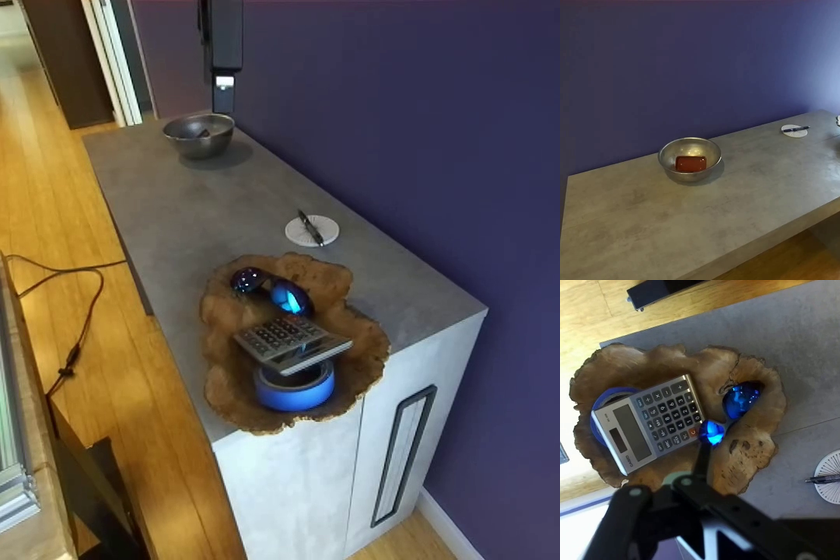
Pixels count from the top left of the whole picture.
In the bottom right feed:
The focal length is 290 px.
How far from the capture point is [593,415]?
0.399m

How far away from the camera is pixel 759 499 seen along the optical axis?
1.644 feet

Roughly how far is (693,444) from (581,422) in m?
0.167

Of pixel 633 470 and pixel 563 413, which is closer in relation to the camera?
pixel 633 470

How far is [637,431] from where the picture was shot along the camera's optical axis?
425 millimetres

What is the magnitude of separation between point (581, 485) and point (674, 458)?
1.189m

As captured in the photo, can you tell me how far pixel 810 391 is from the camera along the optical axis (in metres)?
0.458

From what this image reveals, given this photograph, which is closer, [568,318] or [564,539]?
[568,318]

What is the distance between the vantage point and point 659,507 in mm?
112

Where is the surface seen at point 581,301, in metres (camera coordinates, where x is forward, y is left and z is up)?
(1.263, 0.485, 0.494)

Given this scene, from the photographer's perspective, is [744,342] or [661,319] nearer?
[744,342]

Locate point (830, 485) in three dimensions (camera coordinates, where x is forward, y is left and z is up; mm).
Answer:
(480, -231, -117)

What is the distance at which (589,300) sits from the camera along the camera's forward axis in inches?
49.53

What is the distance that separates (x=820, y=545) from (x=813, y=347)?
423 mm

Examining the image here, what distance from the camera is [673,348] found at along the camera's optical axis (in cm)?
41.0

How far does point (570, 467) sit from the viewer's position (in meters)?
1.477

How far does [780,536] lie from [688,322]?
416 millimetres
